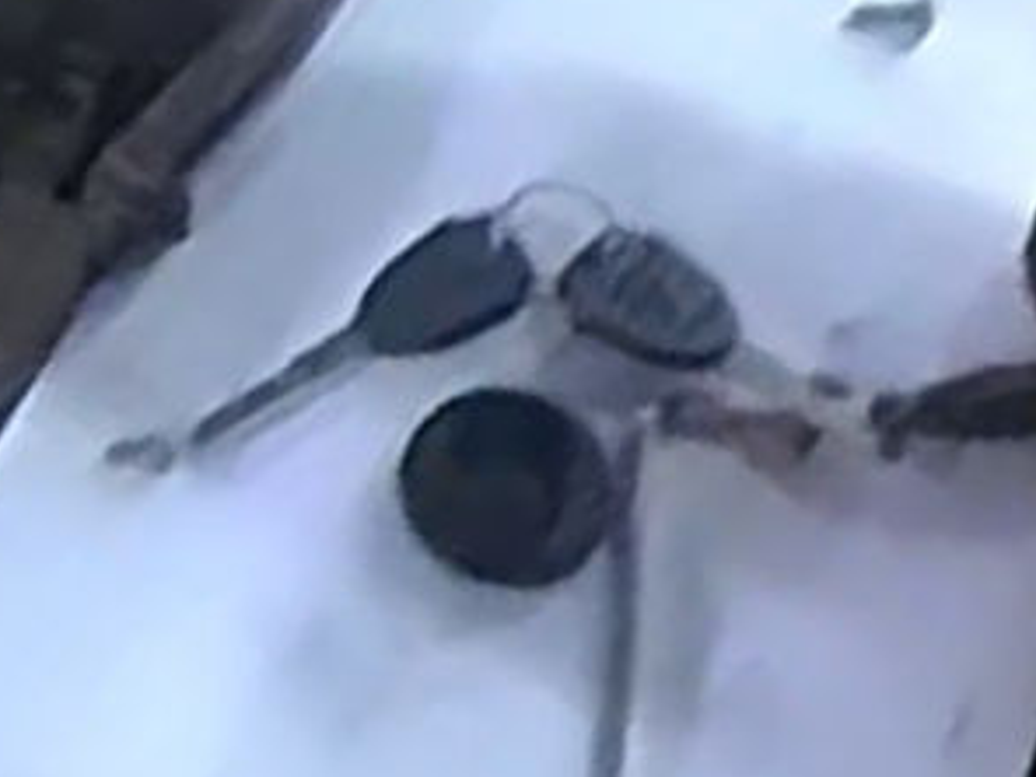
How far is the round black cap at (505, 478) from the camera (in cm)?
54.9
